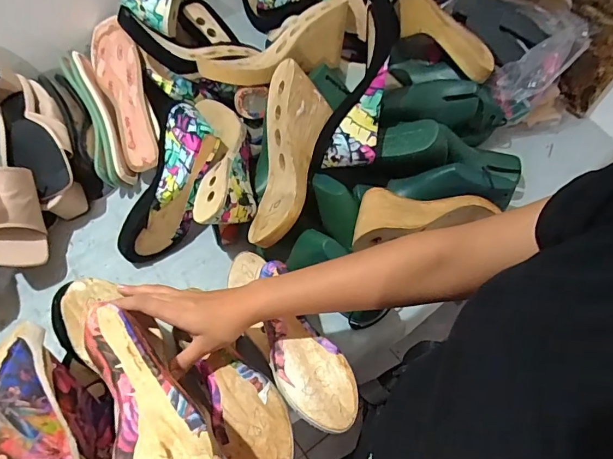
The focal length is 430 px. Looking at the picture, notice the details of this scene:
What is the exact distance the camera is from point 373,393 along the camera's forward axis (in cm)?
42.6

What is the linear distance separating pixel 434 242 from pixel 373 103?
291mm

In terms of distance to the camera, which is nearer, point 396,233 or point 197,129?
point 396,233

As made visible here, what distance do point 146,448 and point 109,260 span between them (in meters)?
0.392

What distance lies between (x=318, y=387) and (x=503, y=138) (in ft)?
1.846

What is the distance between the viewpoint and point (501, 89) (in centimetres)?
71.7

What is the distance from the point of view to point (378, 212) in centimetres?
54.7

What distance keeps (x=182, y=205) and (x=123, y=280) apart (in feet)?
0.474

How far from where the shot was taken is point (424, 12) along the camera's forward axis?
742 mm

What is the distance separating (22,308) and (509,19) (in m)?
0.872

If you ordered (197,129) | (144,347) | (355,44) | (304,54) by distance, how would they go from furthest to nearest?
(355,44), (304,54), (197,129), (144,347)

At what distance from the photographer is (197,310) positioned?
1.411ft

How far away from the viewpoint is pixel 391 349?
575 millimetres

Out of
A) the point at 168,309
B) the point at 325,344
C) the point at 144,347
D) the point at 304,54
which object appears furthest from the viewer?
the point at 304,54

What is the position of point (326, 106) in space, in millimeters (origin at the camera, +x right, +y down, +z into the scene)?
(27, -163, 617)

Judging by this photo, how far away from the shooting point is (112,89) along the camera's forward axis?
698 millimetres

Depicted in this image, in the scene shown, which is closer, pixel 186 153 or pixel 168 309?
pixel 168 309

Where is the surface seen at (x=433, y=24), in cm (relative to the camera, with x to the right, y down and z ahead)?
(19.8, -31.2, 72.4)

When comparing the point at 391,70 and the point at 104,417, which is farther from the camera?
the point at 391,70

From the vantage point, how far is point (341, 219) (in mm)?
600

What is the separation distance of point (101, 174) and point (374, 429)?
533 mm

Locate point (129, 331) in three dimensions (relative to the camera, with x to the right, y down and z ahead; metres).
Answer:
(-0.155, 0.091, 0.365)

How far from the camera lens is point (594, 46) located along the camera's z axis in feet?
2.376
